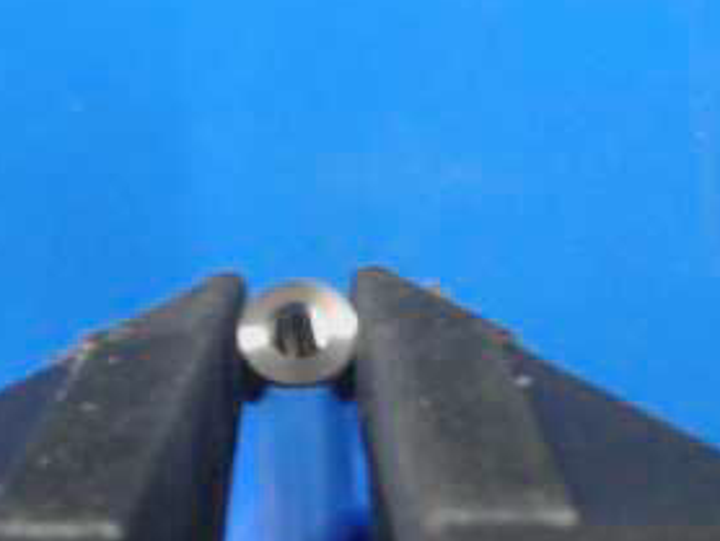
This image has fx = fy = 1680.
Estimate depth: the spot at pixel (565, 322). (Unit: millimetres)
Roughly 262 millimetres.
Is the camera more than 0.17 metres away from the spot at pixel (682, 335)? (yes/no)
Yes.
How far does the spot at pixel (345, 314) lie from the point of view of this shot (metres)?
It's about 0.155 metres away.
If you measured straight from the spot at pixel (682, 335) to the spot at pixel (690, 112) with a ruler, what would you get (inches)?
Close to 1.7 inches.
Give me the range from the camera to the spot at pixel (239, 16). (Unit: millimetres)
It's roughly 286 millimetres from the lens.
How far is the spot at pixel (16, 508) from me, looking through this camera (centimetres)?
Roughly 9.0 centimetres.
